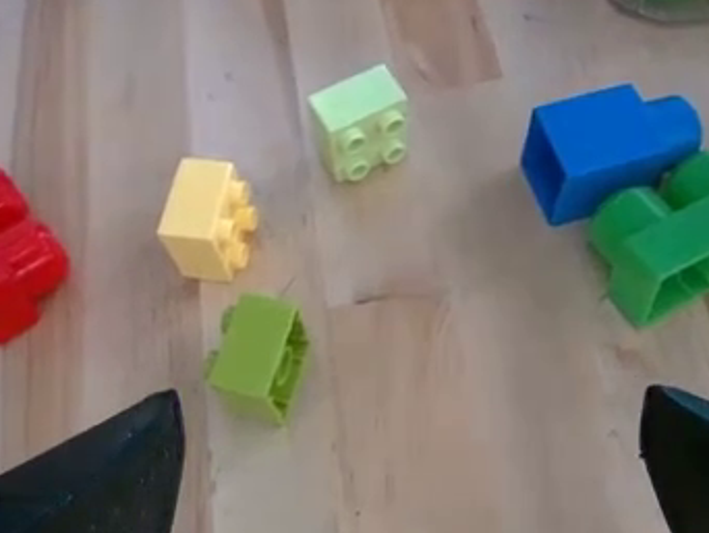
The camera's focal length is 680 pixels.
### If this photo were flipped left-to-right, would the blue brick @ column 610, row 139 appear to the right or left of the yellow brick @ column 210, row 216?
left

### If I drag the blue brick @ column 610, row 139 straight away from the yellow brick @ column 210, row 216, which way does it move in the image, right or left?
right

